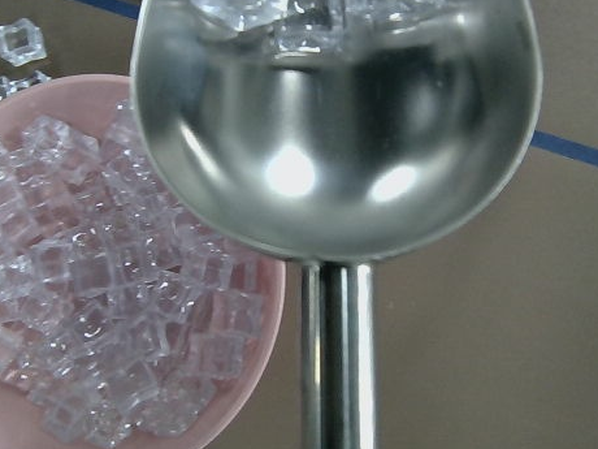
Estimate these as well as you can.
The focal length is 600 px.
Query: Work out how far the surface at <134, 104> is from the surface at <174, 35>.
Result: It's about 2.1 centimetres.
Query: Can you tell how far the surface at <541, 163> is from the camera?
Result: About 36.4 centimetres from the camera.
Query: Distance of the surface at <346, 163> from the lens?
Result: Around 15.3 centimetres.
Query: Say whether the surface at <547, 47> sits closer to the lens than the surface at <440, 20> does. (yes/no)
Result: No.
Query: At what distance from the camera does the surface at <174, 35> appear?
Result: Approximately 15.5 centimetres.
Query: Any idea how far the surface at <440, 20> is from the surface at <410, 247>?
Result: Estimated: 6.1 centimetres.
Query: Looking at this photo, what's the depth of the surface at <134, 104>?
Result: 15.2 centimetres, roughly.
